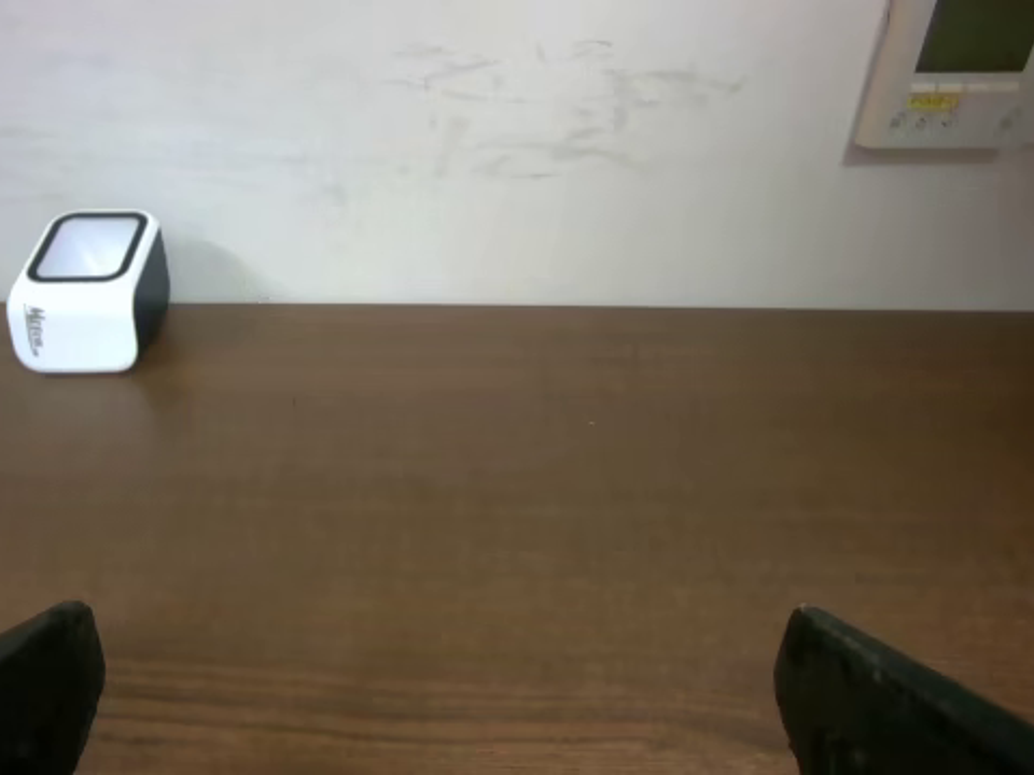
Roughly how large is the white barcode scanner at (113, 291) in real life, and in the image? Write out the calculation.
True size ~ 11.4 cm
Edge pixels: (11, 291), (169, 291)
Size in the image = 169 - 11 = 158 px
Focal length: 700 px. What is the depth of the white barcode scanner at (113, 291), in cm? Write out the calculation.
Depth = focal length * true size / size in the image = 700 * 11.4 / 158 = 50.5 cm
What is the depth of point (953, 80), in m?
0.52
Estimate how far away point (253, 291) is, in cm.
63.6
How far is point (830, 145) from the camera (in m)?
0.56
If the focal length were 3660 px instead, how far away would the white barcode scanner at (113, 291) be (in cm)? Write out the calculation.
Depth = focal length * true size / size in the image = 3660 * 11.4 / 158 = 264.1 cm
